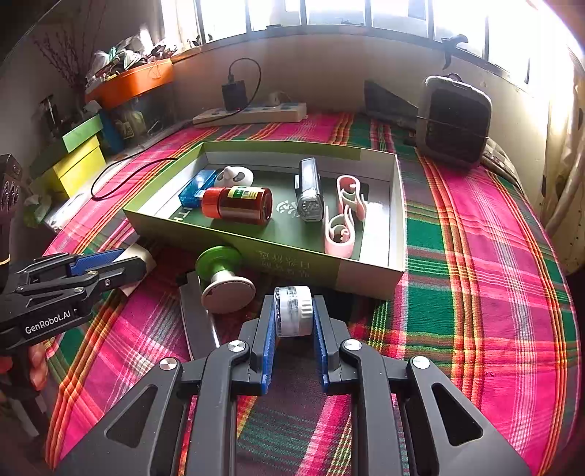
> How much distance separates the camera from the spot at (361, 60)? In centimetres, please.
34.0 cm
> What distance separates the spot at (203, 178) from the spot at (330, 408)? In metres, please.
0.239 m
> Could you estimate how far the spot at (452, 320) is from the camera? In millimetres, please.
120 mm
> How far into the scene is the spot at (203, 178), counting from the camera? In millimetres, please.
228 mm
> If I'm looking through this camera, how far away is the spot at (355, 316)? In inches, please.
5.3 in
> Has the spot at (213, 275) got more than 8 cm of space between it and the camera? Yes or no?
Yes
